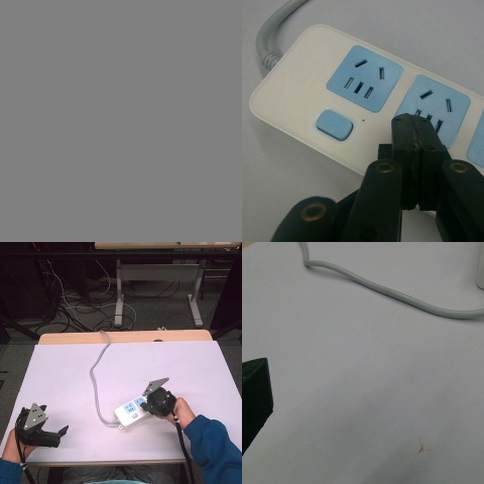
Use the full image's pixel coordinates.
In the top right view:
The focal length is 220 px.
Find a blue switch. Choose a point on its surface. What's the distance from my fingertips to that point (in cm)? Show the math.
Where the fingertips would meet: at (407, 137), depth ≈ 11.2 cm
Blue switch: at (334, 124), depth ≈ 11.3 cm
Forward = object depth - fingertip depth = 11.3 - 11.2 = 0.1 cm
Right of the fingertips ≈ -3.7 cm
Down from the fingertips ≈ -0.7 cm
Total distance = √(forward² + right² + down²) = √(0.1² + (-3.7)² + (-0.7)²) = 3.8 cm
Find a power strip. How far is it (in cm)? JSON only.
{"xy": [302, 76], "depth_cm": 12.3}
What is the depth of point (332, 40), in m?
0.132
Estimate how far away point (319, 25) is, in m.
0.136
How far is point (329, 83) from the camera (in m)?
0.122
